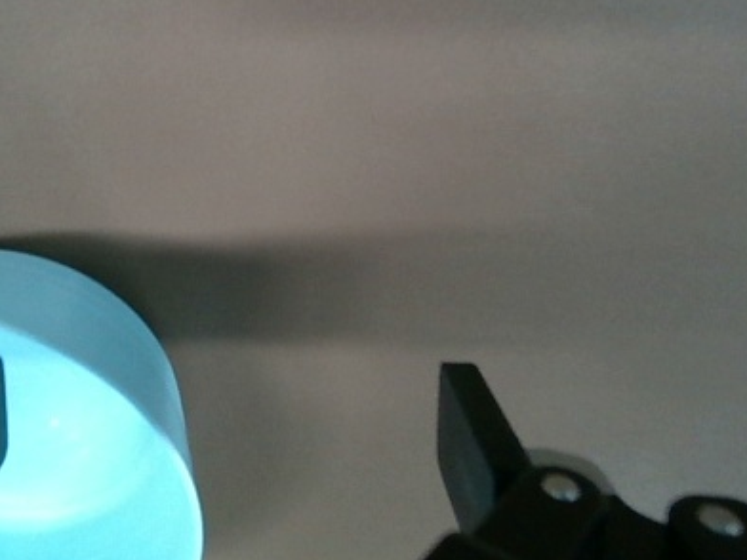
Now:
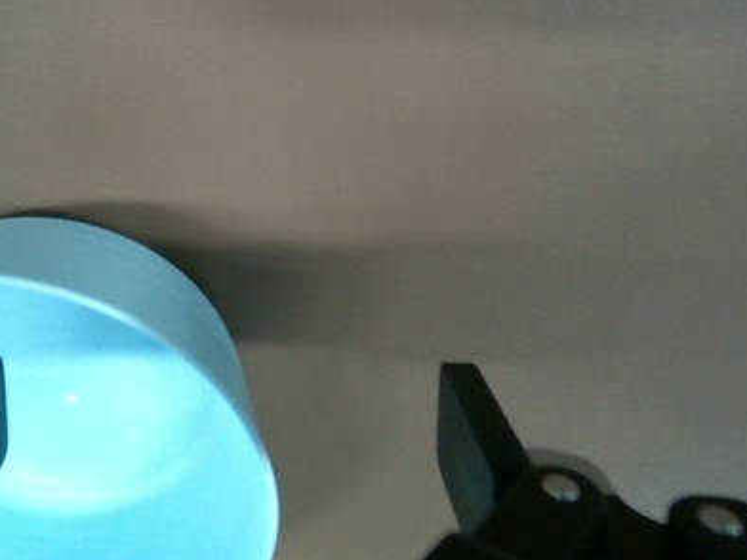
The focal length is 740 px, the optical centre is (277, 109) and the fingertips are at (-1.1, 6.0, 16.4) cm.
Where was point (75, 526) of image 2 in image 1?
[28, 543]
